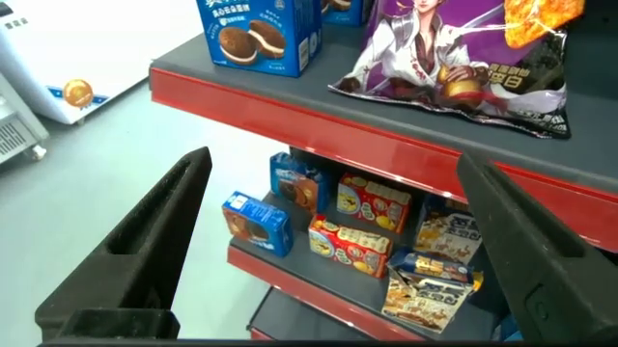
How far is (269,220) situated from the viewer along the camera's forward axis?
57.5cm

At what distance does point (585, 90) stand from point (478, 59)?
154 mm

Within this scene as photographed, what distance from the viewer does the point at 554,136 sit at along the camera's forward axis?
262 millimetres

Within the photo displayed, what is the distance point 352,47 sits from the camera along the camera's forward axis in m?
0.38

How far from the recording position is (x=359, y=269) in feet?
1.93

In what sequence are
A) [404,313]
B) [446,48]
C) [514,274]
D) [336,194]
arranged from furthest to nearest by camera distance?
1. [336,194]
2. [404,313]
3. [446,48]
4. [514,274]

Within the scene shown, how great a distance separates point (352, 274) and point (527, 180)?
392 millimetres

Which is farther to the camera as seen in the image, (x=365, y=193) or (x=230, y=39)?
(x=365, y=193)

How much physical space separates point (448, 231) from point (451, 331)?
167 mm

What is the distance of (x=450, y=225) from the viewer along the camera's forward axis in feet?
1.75

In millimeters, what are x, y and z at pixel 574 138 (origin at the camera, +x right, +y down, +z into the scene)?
(219, -35, 264)

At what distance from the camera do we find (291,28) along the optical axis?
304 mm

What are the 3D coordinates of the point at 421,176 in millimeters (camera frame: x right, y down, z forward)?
(98, -2, 279)

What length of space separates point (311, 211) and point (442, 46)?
1.525ft

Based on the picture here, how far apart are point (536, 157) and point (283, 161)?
457 millimetres

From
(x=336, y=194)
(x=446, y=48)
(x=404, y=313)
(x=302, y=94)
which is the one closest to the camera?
(x=446, y=48)

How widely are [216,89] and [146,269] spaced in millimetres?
303

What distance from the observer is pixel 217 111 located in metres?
0.36

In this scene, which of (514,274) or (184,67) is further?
(184,67)

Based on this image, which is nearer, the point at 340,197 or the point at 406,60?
the point at 406,60

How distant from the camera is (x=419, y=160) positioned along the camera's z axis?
27.6 centimetres

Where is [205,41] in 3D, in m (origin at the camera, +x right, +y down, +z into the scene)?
(-0.136, -0.179, 0.411)

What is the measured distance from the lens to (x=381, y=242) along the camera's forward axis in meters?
0.55
